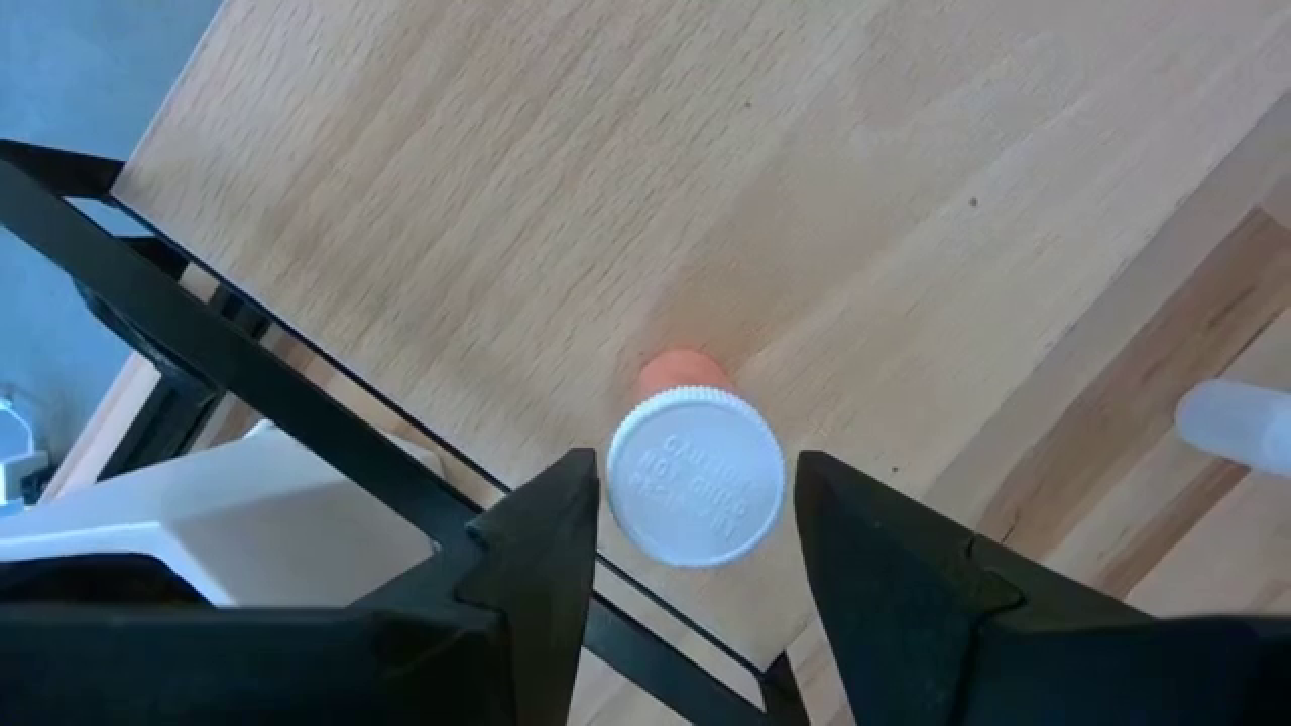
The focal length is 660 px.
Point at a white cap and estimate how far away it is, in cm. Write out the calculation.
Position in the image: (696, 460)
Edges: (695, 388), (695, 565)
Size in pixels = 565 − 388 = 177 px
Real size ≈ 2.6 cm
Depth = focal length × real size / size in pixels = 660 × 2.6 / 177 = 9.7 cm
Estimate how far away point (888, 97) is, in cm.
14.4
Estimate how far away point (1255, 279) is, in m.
0.291
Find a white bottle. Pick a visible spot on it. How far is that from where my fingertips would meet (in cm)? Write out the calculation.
Where the fingertips would meet: pixel (710, 482), depth ≈ 11.0 cm
White bottle: pixel (1231, 414), depth ≈ 27.6 cm
Forward = object depth − fingertip depth = 27.6 − 11.0 = 16.6 cm
Right of the fingertips ≈ 23.8 cm
Down from the fingertips ≈ 0.1 cm
Total distance = √(forward² + right² + down²) = √(16.6² + 23.8² + 0.1²) = 29.0 cm
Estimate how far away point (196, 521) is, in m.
0.180
